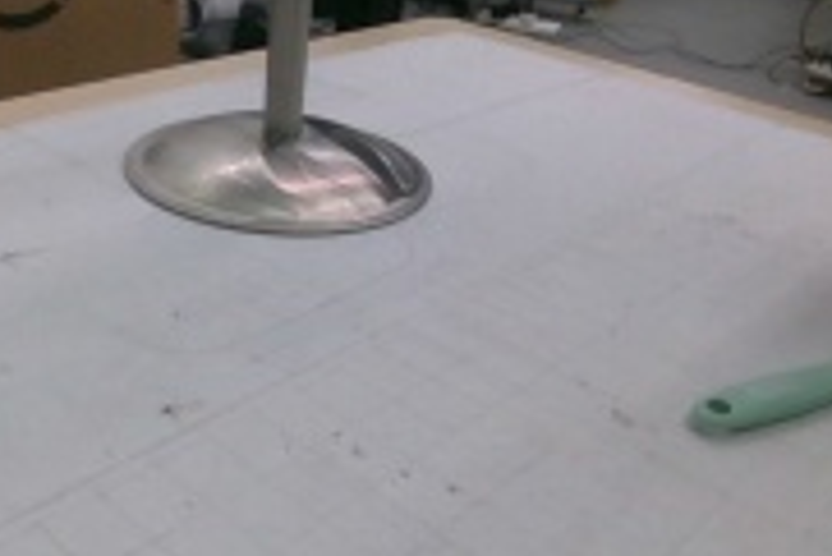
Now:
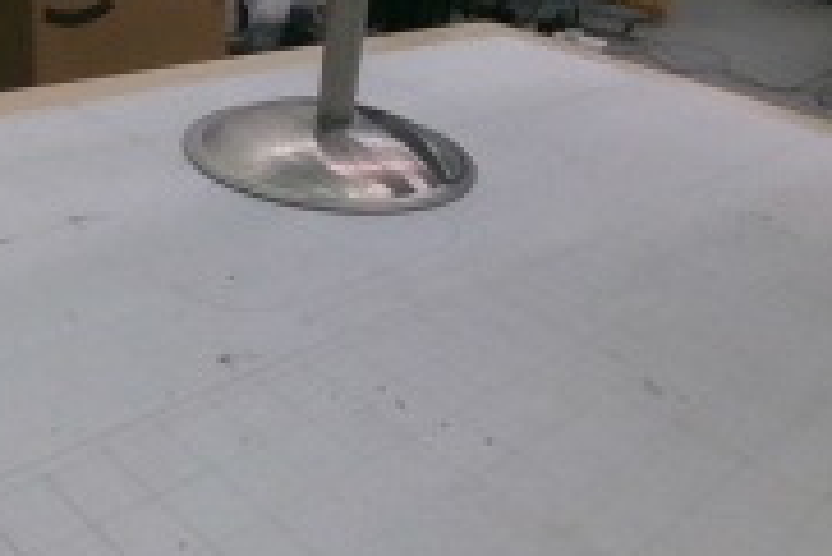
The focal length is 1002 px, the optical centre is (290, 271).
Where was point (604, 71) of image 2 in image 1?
[559, 66]
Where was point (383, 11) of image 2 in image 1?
[334, 6]
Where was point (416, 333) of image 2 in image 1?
[372, 368]
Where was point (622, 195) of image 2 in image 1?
[582, 201]
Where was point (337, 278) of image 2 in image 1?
[288, 309]
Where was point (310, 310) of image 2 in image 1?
[259, 347]
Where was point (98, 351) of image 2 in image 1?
[32, 408]
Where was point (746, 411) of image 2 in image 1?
[720, 438]
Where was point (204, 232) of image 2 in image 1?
[146, 263]
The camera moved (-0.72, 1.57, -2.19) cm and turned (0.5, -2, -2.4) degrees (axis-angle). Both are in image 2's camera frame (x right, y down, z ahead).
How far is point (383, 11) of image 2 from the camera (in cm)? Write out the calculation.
In image 1: (334, 6)
Lens distortion: small
Without the rotation = (334, 6) rotated by (-0.5, 2, 2.4) degrees = (380, 18)
Shift in y = 18 - 11 = 7 px, too small to triangulate
Estimated depth ~ 200.7 cm
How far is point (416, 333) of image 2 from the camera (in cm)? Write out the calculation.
In image 1: (372, 368)
Lens distortion: small
Without the rotation = (372, 368) rotated by (-0.5, 2, 2.4) degrees = (403, 381)
Shift in y = 381 - 333 = 48 px
Pixels from centre = 381 - 271 = 110 px
Depth = (focal length * move down - pixels from centre * move ahead) / shift = (1002 * 1.57 - 110 * (-2.19)) / 48 = (1573.14 - (-240.9)) / 48 = 1814.04 / 48 = 37.8 cm
